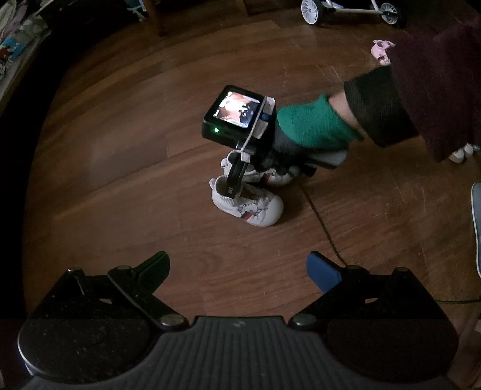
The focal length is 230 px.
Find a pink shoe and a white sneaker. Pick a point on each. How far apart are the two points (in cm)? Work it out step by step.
Pink shoe: pixel (378, 50), depth ≈ 51.2 cm
White sneaker: pixel (258, 206), depth ≈ 39.7 cm
Offset in the image plane ≈ 66.3 cm
Depth offset = 51.2 - 39.7 = 11.5 cm
Straight-line distance = sqrt(offset in the image plane^2 + depth offset^2) = sqrt(66.3^2 + 11.5^2) = 67.3 cm
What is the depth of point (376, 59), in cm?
53.3
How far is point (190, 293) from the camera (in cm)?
38.3
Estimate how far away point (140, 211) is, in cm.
44.8
